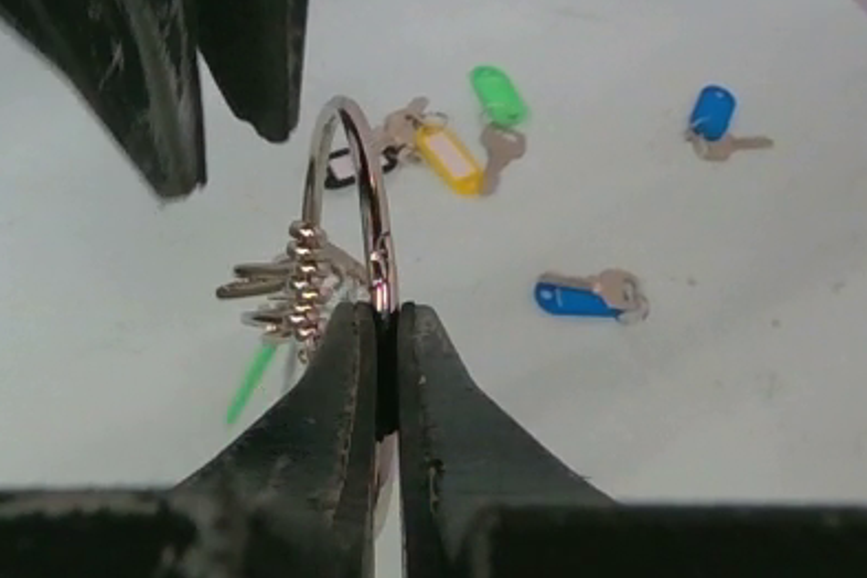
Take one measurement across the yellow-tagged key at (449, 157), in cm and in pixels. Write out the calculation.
Physical size ≈ 4.5 cm
Endpoints: (420, 128), (478, 186)
Size in the image = √((478 − 420)² + (186 − 128)²) = 82 px
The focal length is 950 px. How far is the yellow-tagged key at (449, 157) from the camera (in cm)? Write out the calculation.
Depth = focal length × physical size ÷ size in the image = 950 × 4.5 ÷ 82 = 52.1 cm
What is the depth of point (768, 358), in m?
0.475
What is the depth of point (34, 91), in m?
0.494
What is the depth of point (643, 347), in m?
0.467
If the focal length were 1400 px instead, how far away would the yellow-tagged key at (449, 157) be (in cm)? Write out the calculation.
Depth = focal length × physical size ÷ size in the image = 1400 × 4.5 ÷ 82 = 76.8 cm
